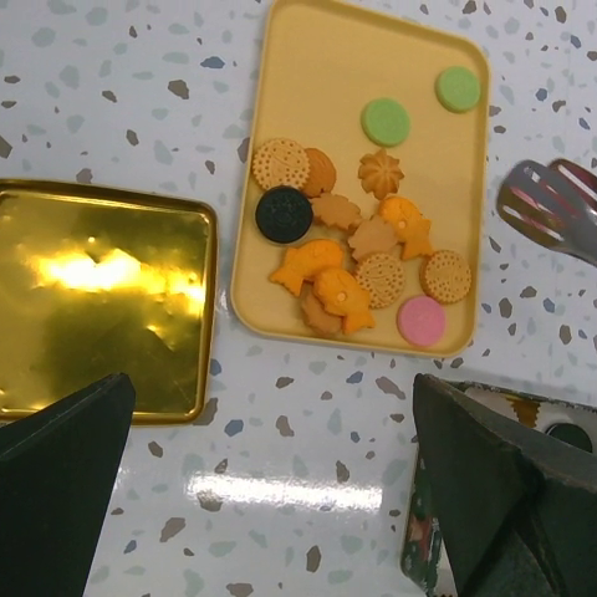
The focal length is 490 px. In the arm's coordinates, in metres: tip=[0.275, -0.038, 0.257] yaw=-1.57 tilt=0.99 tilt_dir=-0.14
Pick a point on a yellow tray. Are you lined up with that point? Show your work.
Yellow tray: pixel (335, 56)
Going straight down, the gripper lands at: (214, 372)
Error right in the picture ≈ 0.100 m
Error up in the picture ≈ 0.285 m
Picture right, in the arm's axes = (cos(yaw), sin(yaw)) = (cos(-1.57), sin(-1.57)) = (0.001, -1.000)
Picture up, in the arm's axes = (-sin(yaw), cos(yaw)) = (1.000, 0.001)
Move = error right × picture right + error up × picture up = 0.100 × (0.001, -1.000) + 0.285 × (1.000, 0.001) = (0.285, -0.100) m
Target = tip + move = (0.275, -0.038) + (0.285, -0.100) = (0.560, -0.138) m
Distance to move = √(0.285² + (-0.100)²) = 0.302 m
Lined up (within 0.02 m)? 0.302 ≥ 0.02, so no
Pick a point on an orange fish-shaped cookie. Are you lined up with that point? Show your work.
Orange fish-shaped cookie: pixel (305, 261)
Going straight down, the gripper lands at: (214, 372)
Error right in the picture ≈ 0.069 m
Error up in the picture ≈ 0.090 m
Picture right, in the arm's axes = (cos(yaw), sin(yaw)) = (cos(-1.57), sin(-1.57)) = (0.001, -1.000)
Picture up, in the arm's axes = (-sin(yaw), cos(yaw)) = (1.000, 0.001)
Move = error right × picture right + error up × picture up = 0.069 × (0.001, -1.000) + 0.090 × (1.000, 0.001) = (0.090, -0.069) m
Target = tip + move = (0.275, -0.038) + (0.090, -0.069) = (0.365, -0.107) m
Distance to move = √(0.090² + (-0.069)²) = 0.113 m
Lined up (within 0.02 m)? 0.113 ≥ 0.02, so no
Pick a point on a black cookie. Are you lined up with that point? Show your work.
Black cookie: pixel (285, 214)
Going straight down, the gripper lands at: (214, 372)
Error right in the picture ≈ 0.051 m
Error up in the picture ≈ 0.126 m
Picture right, in the arm's axes = (cos(yaw), sin(yaw)) = (cos(-1.57), sin(-1.57)) = (0.001, -1.000)
Picture up, in the arm's axes = (-sin(yaw), cos(yaw)) = (1.000, 0.001)
Move = error right × picture right + error up × picture up = 0.051 × (0.001, -1.000) + 0.126 × (1.000, 0.001) = (0.126, -0.051) m
Target = tip + move = (0.275, -0.038) + (0.126, -0.051) = (0.401, -0.089) m
Distance to move = √(0.126² + (-0.051)²) = 0.136 m
Lined up (within 0.02 m)? 0.136 ≥ 0.02, so no
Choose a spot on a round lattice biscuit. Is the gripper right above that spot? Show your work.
Round lattice biscuit: pixel (379, 274)
Going straight down, the gripper lands at: (214, 372)
Error right in the picture ≈ 0.133 m
Error up in the picture ≈ 0.083 m
Picture right, in the arm's axes = (cos(yaw), sin(yaw)) = (cos(-1.57), sin(-1.57)) = (0.001, -1.000)
Picture up, in the arm's axes = (-sin(yaw), cos(yaw)) = (1.000, 0.001)
Move = error right × picture right + error up × picture up = 0.133 × (0.001, -1.000) + 0.083 × (1.000, 0.001) = (0.083, -0.133) m
Target = tip + move = (0.275, -0.038) + (0.083, -0.133) = (0.358, -0.171) m
Distance to move = √(0.083² + (-0.133)²) = 0.157 m
Lined up (within 0.02 m)? 0.157 ≥ 0.02, so no
